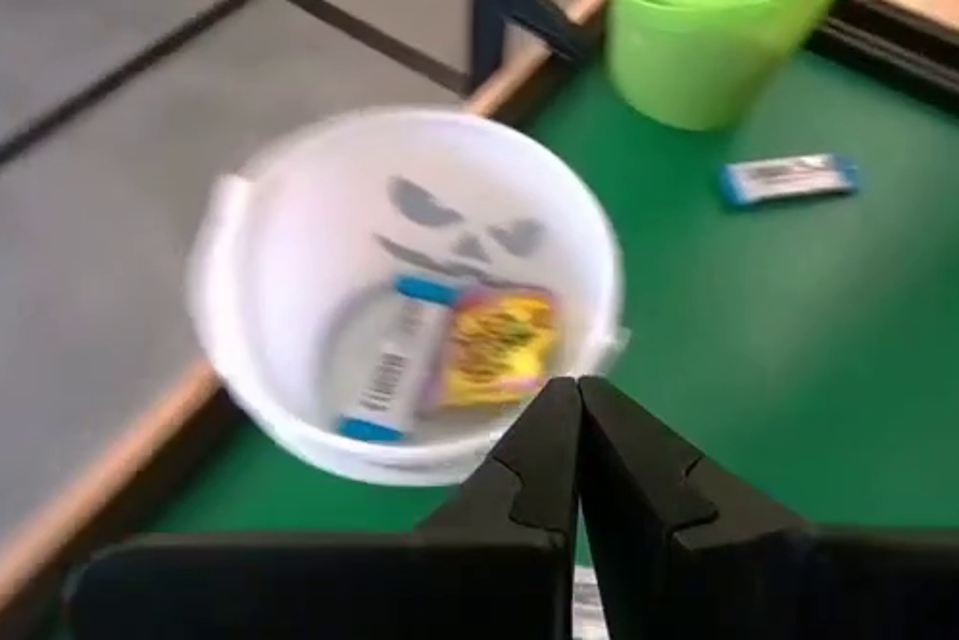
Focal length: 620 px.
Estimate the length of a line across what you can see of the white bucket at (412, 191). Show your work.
True span ≈ 14.7 cm
Opposite edges: (243, 405), (559, 160)
Apparent span = √((559 - 243)² + (405 - 160)²) = 400 px
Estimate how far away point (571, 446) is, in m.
0.077
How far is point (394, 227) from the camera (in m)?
0.301
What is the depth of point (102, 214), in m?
1.368
